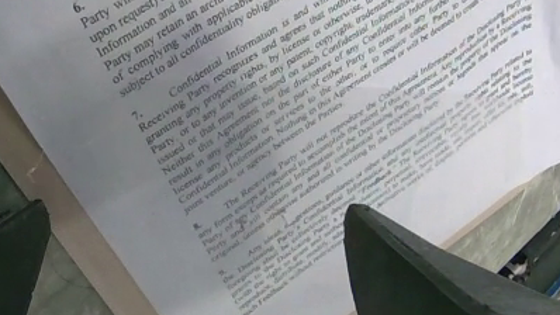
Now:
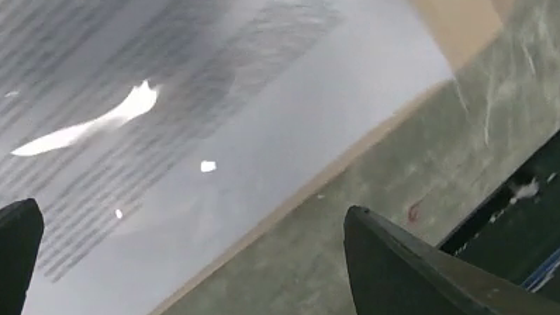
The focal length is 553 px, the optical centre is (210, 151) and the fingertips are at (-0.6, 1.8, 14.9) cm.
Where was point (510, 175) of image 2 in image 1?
[515, 254]
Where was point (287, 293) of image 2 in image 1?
out of view
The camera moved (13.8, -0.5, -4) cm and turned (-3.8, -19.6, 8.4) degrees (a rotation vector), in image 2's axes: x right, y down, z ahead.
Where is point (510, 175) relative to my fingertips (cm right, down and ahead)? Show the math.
In image 1: (515, 254)
Lens distortion: small
Without the rotation = (515, 254) rotated by (3.8, 19.6, -8.4) degrees = (844, 167)
Parallax in x = 844 − 510 = 334 px
Pixels from centre = 844 − 210 = 634 px
Depth = (focal length × move right − pixels from centre × move ahead) ÷ parallax = (553 × 13.8 − 634 × (-4)) ÷ 334 = (7631.4 − (-2536)) ÷ 334 = 10167.4 ÷ 334 = 30.4 cm
Right of the camera ≈ 16.6 cm
Down from the camera ≈ 1.3 cm
Offset = (right, down, depth) − fingertips = (16.6, 1.3, 30.4) − (-0.6, 1.8, 14.9) = (17.2, -0.5, 15.5) cm
If I closed now, would that point be between the fingertips? no
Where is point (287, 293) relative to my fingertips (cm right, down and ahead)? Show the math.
In image 1: out of view, so can't triangulate
Depth by eye ≈ 28.4 cm
Right of the camera = (x − centre x) × depth ÷ focal length = (287 − 210) × 28.4 ÷ 553 = 4.0 cm
Down from the camera = (y − centre y) × depth ÷ focal length = (293 − 151) × 28.4 ÷ 553 = 7.3 cm
Offset = (right, down, depth) − fingertips = (4.0, 7.3, 28.4) − (-0.6, 1.8, 14.9) = (4.6, 5.5, 13.5) cm
If I closed now, would that point be between the fingertips? no
